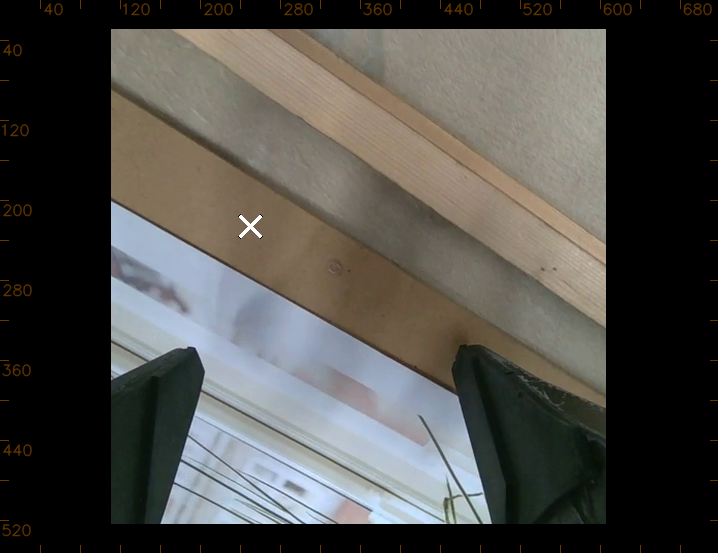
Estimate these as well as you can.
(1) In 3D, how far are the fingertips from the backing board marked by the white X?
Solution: 5.3 cm
